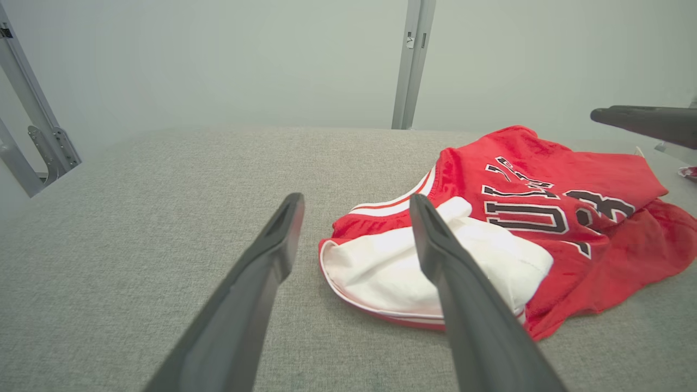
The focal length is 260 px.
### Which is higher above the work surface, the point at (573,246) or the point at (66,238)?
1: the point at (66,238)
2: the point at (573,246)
2

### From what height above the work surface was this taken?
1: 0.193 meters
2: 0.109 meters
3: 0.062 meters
1

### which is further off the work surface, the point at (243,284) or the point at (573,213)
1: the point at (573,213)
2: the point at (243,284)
2

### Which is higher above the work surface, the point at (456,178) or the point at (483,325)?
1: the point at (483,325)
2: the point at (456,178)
1

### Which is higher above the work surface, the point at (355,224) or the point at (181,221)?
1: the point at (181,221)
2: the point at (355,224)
2

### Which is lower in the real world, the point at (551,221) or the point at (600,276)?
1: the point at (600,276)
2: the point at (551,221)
1

